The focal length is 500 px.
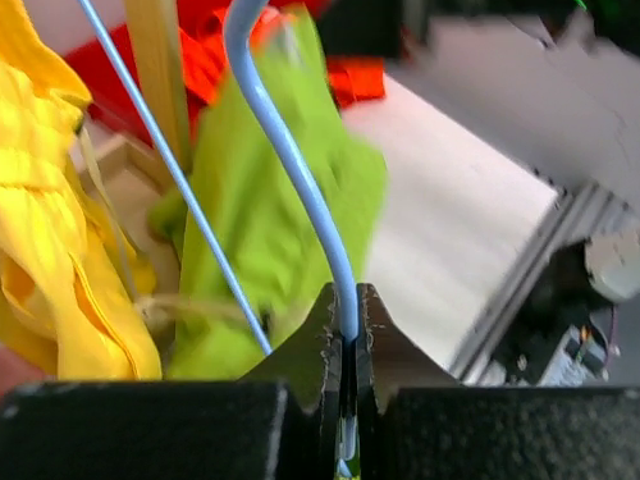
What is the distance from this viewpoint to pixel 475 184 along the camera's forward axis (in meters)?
0.789

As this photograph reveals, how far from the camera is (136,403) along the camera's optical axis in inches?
1.36

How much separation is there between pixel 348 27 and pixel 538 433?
0.308 m

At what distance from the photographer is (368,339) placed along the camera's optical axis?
0.323 feet

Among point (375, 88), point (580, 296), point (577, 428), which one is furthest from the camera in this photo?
point (375, 88)

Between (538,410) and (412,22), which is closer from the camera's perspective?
(538,410)

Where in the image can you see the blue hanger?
(286, 155)

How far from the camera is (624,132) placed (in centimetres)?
74.8

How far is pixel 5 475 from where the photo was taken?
3.2 centimetres

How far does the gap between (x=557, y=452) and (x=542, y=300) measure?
0.672 metres

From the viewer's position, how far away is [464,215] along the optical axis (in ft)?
2.474

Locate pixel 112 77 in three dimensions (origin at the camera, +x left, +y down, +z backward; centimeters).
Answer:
(30.0, -23.5, -73.5)

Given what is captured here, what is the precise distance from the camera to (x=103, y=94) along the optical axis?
27.64 inches

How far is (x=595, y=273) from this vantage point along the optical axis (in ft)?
1.778

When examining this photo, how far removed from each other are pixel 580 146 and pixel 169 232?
2.191 ft

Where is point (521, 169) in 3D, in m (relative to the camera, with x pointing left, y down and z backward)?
(-0.343, -0.121, -0.826)

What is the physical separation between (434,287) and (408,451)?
66.8 cm

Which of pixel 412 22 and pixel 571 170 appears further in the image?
pixel 571 170
